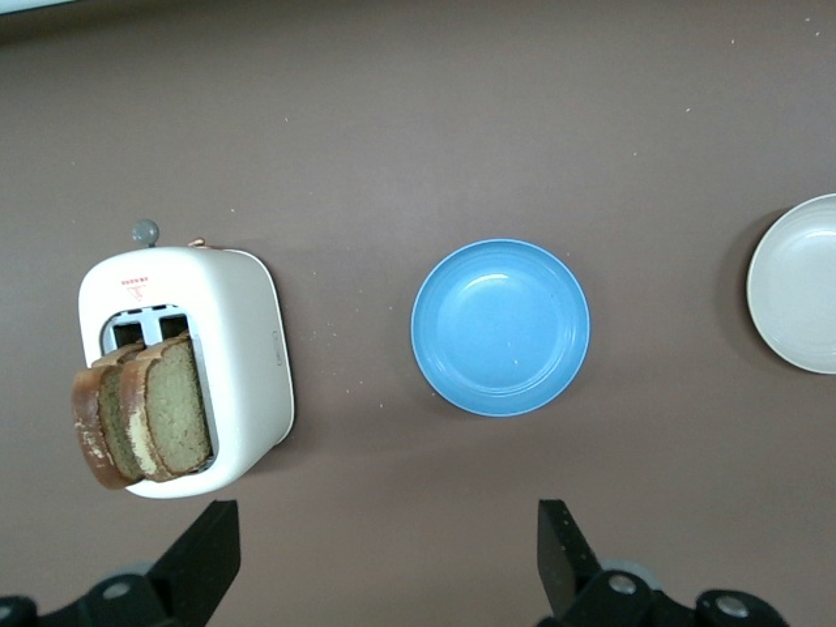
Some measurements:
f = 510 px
which way does the toaster at (149, 294) need to move to get to the blue plate at (500, 312)? left or right?
(A) left (B) right
=> B
left or right: which way must the slice at (163, 417) shift to be centred horizontally in the frame?
(A) left (B) right
=> B
which way must the bread at (97, 412) travel sideways to end up centred in the photo?
(A) left (B) right
=> B
If the bread at (97, 412) were slid to the blue plate at (500, 312), which way would it move in the image, down or up?
(A) down (B) up
=> B
Which vertical direction, in this photo, should the gripper move to close the distance between itself and the toaster at (149, 294)?
(A) up (B) down
=> A
For the bread at (97, 412) to reach the blue plate at (500, 312), which depth direction relative to the camera is needed: farther or closer?
(A) closer (B) farther
=> B
In the picture, does the path from the slice at (163, 417) to the blue plate at (500, 312) go down or up?
(A) down (B) up
=> B
Is the slice at (163, 417) farther from or closer to the camera than the blue plate at (500, 312)? State which.
(A) closer (B) farther
=> A
